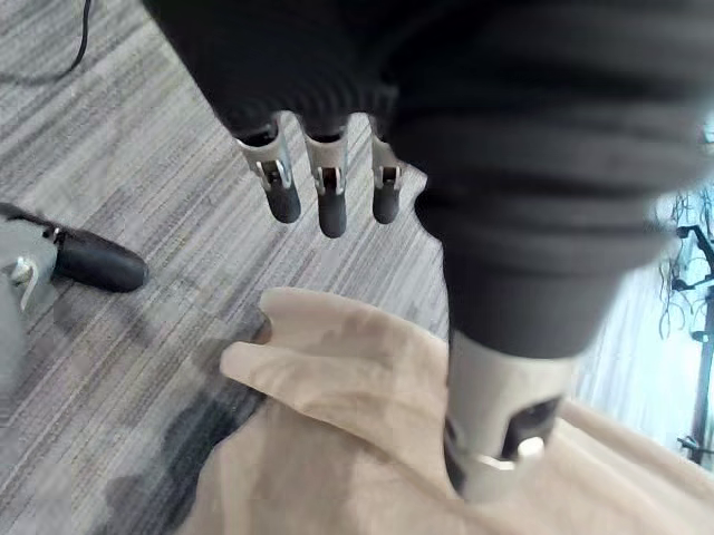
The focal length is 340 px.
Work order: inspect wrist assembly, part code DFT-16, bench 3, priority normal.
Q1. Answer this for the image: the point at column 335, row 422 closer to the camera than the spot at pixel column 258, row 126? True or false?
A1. False

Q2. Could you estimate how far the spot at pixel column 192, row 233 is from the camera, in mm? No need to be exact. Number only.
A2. 576

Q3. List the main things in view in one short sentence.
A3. A black and grey robot hand, a beige cloth, a streaky grey surface and a black cable are in view.

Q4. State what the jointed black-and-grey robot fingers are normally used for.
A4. Gripping and handling objects

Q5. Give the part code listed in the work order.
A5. DFT-16

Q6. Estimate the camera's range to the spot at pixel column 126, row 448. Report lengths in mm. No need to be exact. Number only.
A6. 496

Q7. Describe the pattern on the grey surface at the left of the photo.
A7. Streaky parallel lines

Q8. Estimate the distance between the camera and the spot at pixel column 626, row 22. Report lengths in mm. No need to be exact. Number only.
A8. 40

